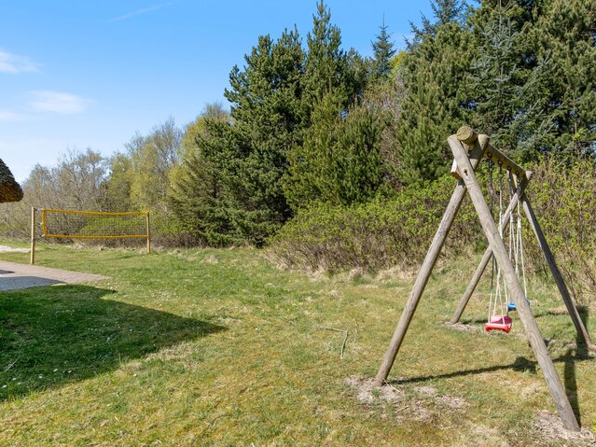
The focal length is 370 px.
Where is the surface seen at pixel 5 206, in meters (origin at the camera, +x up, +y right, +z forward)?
(1.27, -22.03, 28.51)

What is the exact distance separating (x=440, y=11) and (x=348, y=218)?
38.6 feet

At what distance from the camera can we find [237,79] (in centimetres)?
1549

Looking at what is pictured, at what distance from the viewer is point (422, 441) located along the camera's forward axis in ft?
7.96

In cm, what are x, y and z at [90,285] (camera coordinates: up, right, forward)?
(-127, -427, 779)

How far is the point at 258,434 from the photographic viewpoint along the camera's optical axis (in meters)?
2.52

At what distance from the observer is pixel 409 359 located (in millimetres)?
3847

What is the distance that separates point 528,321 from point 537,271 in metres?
4.20

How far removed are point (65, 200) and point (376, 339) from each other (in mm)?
24485

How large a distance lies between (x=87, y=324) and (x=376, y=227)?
556cm

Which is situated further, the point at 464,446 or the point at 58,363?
the point at 58,363

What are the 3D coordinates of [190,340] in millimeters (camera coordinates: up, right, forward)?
(-1380, -1269, 4452)

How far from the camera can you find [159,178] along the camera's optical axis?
27812 mm

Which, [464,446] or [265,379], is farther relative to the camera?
[265,379]

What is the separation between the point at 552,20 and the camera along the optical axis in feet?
32.2

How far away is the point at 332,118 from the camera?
10.7 meters

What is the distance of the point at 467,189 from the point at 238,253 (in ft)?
36.6

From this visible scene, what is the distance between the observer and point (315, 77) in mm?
12639

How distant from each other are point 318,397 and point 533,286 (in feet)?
15.5

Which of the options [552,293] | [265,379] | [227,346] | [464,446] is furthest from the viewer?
[552,293]

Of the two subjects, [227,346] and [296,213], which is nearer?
[227,346]

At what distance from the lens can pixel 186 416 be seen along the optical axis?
276 cm

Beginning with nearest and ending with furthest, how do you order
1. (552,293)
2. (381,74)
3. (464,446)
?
1. (464,446)
2. (552,293)
3. (381,74)
